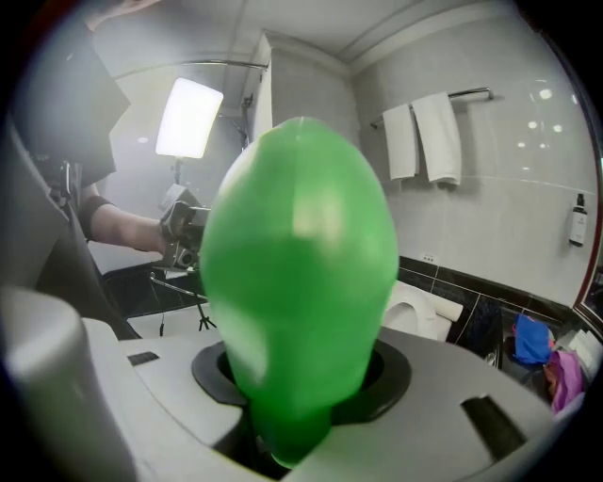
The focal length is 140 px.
Estimate the camera's range to the surface at column 291, row 285. -> 4.4 cm
Which of these two is further from the camera: the surface at column 395, row 317, the surface at column 259, row 127? -> the surface at column 259, row 127
Which is farther away in this picture, the surface at column 327, row 114 or the surface at column 403, row 304? -> the surface at column 327, row 114
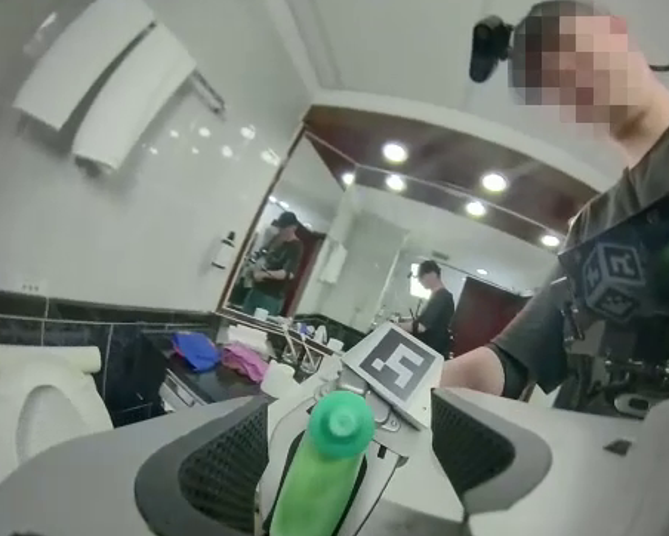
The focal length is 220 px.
Estimate the camera's range to the surface at column 413, row 134. -> 91.6 cm
Which of these two is further from the camera: the surface at column 344, row 253, the surface at column 517, row 114? -> the surface at column 344, row 253
Which is farther away in this picture, the surface at column 483, row 144 or the surface at column 268, row 231? -> the surface at column 268, row 231
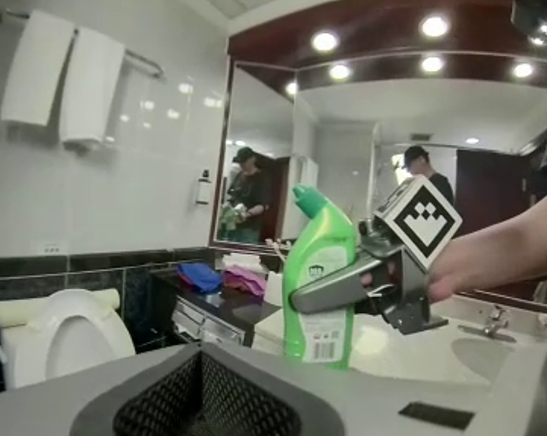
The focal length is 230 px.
Estimate the camera's range to the surface at column 134, row 421. -> 4.9 cm
Which of these two is further from the camera: the surface at column 29, row 280, the bottle at column 323, row 249? -> the surface at column 29, row 280
Which is farther away in this picture, the surface at column 317, row 258 or the surface at column 338, row 197? -> the surface at column 338, row 197
